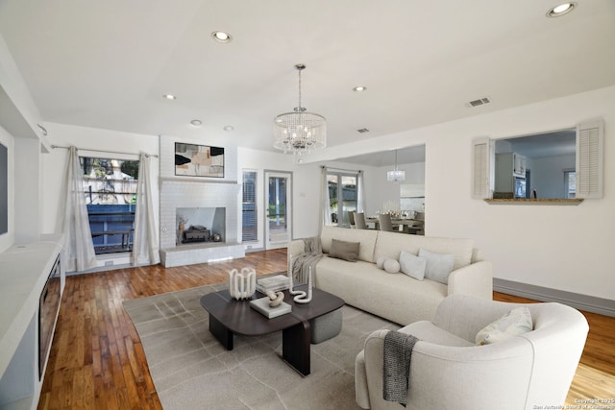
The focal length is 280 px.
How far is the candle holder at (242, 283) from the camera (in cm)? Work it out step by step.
Edge pixels: (242, 267), (242, 300)
Real span ≈ 29.8 cm
Span in the image = 300 - 267 = 33 px
Depth = focal length · real span / span in the image = 280 · 29.8 / 33 = 252.8 cm
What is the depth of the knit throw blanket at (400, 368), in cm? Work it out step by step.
Edge pixels: (401, 332), (389, 401)
Real span ≈ 32.3 cm
Span in the image = √((401 - 389)² + (401 - 332)²) = 70 px
Depth = focal length · real span / span in the image = 280 · 32.3 / 70 = 129.2 cm
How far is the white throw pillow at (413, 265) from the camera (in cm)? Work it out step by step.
Edge pixels: (398, 260), (425, 270)
Real span ≈ 31.6 cm
Span in the image = √((425 - 398)² + (270 - 260)²) = 29 px
Depth = focal length · real span / span in the image = 280 · 31.6 / 29 = 305.1 cm
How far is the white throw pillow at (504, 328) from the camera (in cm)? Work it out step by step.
Edge pixels: (475, 337), (532, 318)
Real span ≈ 28.9 cm
Span in the image = √((532 - 475)² + (337 - 318)²) = 60 px
Depth = focal length · real span / span in the image = 280 · 28.9 / 60 = 134.9 cm
